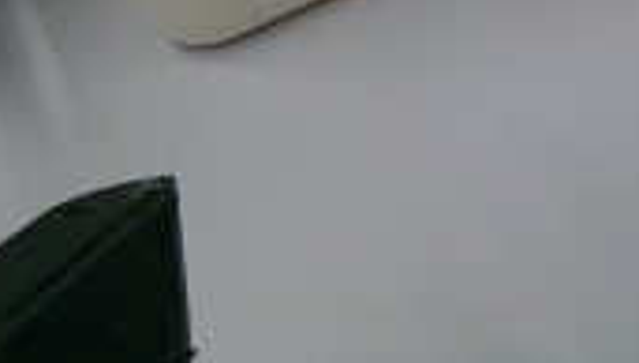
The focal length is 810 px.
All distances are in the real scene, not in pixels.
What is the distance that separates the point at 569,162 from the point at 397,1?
0.414 feet

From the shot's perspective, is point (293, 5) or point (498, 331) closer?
point (498, 331)

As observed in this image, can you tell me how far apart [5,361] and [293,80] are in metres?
0.28

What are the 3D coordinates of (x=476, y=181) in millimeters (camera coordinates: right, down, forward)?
(52, 0, 268)

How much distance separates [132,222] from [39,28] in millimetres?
364

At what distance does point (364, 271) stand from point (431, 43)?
0.373 feet

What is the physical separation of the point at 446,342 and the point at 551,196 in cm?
6.0

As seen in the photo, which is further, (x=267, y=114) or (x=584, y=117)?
(x=267, y=114)

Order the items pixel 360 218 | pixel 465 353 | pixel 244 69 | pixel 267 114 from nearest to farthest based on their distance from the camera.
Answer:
pixel 465 353
pixel 360 218
pixel 267 114
pixel 244 69

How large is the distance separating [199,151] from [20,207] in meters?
0.07

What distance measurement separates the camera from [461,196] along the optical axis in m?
0.26

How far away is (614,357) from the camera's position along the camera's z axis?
20.8cm

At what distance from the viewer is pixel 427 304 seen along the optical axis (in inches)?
9.44

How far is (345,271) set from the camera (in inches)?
10.18

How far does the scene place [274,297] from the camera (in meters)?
0.26

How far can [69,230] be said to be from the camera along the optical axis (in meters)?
0.08

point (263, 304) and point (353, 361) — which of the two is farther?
point (263, 304)

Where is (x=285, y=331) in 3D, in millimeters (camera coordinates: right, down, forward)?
(-9, 44, 251)

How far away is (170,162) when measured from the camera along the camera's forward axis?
0.32m

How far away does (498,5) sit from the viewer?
1.085 feet

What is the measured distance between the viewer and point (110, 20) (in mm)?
404

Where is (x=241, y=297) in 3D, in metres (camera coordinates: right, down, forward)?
(-0.023, 0.036, 0.265)

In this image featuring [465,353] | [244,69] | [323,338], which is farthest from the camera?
[244,69]
